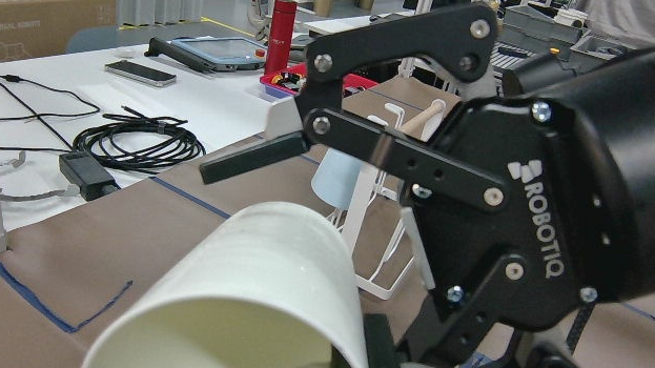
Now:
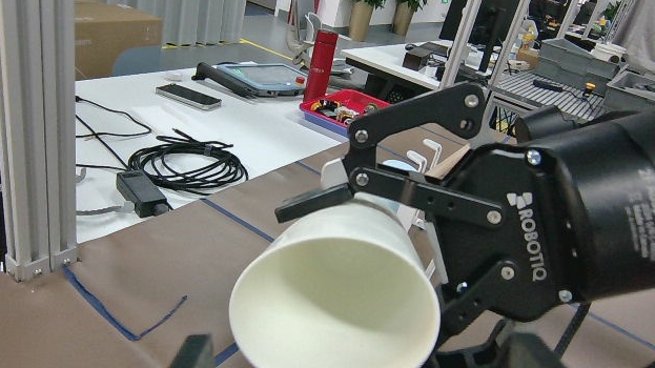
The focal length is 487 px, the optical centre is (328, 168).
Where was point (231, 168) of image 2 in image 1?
[187, 145]
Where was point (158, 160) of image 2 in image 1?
[106, 140]
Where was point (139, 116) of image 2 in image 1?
[86, 95]
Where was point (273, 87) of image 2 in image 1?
[232, 61]
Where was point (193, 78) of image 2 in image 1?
[146, 54]
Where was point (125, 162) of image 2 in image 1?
[70, 143]
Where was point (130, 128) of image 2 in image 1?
[76, 108]
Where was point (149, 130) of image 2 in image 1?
[97, 109]
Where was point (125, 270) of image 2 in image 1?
[63, 257]
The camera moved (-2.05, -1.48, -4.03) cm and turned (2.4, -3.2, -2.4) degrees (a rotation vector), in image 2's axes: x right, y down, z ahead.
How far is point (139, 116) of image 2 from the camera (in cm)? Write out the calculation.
In image 1: (86, 95)
Lens distortion: small
Corrected for the turn = (86, 95) rotated by (-2.4, 3.2, 2.4) degrees = (123, 108)
Shift in x = 123 − 139 = -16 px
Pixels from centre = 123 − 328 = -205 px
Depth = (focal length × move right − pixels from centre × move ahead) ÷ shift = (487 × (-2.05) − (-205) × (-4.03)) ÷ (-16) = (-998.35 − 826.15) ÷ (-16) = -1824.5 ÷ (-16) = 114.0 cm
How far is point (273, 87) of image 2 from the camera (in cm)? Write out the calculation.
In image 1: (232, 61)
Lens distortion: small
Corrected for the turn = (232, 61) rotated by (-2.4, 3.2, 2.4) degrees = (265, 80)
Shift in x = 265 − 273 = -8 px, too small to triangulate
Estimated depth ≈ 143.9 cm
